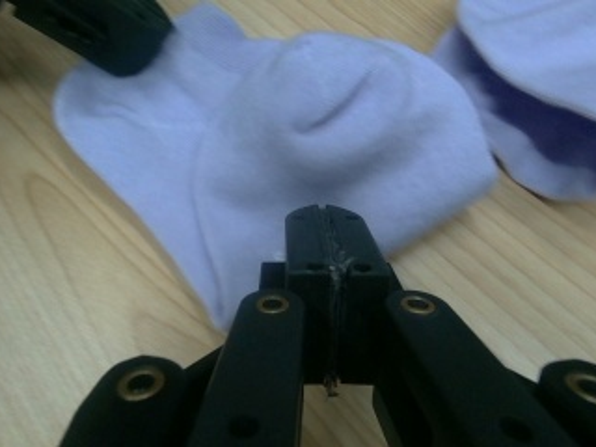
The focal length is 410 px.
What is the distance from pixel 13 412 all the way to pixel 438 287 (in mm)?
115

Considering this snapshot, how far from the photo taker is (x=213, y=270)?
0.319 ft

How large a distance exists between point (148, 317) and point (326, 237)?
0.056m

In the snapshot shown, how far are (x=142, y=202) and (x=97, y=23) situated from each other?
0.179 feet

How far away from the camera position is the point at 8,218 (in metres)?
0.116

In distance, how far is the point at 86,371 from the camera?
0.101 m

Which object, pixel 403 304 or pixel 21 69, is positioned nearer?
pixel 403 304

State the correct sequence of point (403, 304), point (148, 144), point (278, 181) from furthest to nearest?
point (148, 144), point (278, 181), point (403, 304)

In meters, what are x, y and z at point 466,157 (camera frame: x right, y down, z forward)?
(0.039, -0.015, 0.096)

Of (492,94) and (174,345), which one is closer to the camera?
(174,345)

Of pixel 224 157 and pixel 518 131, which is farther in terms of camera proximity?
pixel 518 131

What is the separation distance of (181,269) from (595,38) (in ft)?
0.464

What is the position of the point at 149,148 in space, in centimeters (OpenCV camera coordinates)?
(-4.7, -2.4, 12.6)

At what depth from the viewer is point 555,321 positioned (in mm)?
114

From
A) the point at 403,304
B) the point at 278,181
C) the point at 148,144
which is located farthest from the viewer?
the point at 148,144

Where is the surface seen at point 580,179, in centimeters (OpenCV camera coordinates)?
(8.1, -1.3, 11.9)

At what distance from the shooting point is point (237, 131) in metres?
0.106

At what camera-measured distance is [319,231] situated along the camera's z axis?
0.291ft

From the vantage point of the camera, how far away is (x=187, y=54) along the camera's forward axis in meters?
0.137

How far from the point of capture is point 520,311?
11.4 cm

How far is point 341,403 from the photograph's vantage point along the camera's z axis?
101 millimetres

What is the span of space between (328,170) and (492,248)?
0.198ft
